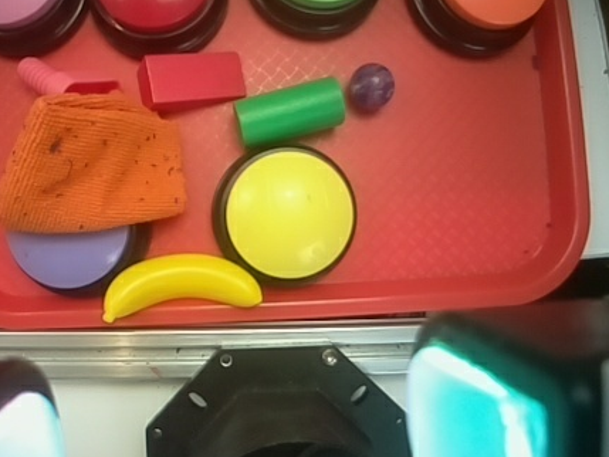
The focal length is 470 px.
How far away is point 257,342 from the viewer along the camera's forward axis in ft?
0.903

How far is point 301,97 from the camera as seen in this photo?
0.267 metres

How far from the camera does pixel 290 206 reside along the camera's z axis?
0.847ft

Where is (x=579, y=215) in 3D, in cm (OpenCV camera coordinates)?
(17.0, -0.8, 30.4)

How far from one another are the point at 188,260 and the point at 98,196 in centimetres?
6.3

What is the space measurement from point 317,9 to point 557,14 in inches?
6.27

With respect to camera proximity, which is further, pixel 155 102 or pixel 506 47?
pixel 506 47

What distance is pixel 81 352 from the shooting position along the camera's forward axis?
26.3 cm

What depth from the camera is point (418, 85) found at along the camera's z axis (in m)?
0.304

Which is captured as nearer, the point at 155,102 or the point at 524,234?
the point at 155,102

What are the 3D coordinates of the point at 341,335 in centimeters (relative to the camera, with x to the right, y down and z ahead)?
(2.2, 6.4, 28.4)

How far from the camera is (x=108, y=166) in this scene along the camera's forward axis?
0.221 meters

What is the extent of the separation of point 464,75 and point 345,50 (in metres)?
0.079

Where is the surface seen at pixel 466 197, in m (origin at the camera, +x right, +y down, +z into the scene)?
(0.102, -0.019, 0.307)

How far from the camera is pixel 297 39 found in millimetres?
293

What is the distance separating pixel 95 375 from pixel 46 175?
132 mm

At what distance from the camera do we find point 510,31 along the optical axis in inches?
11.44

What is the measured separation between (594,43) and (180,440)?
0.370m

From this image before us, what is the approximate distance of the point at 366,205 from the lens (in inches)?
11.68

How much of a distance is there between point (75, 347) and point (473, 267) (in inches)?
9.79

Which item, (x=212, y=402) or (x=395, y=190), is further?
(x=395, y=190)
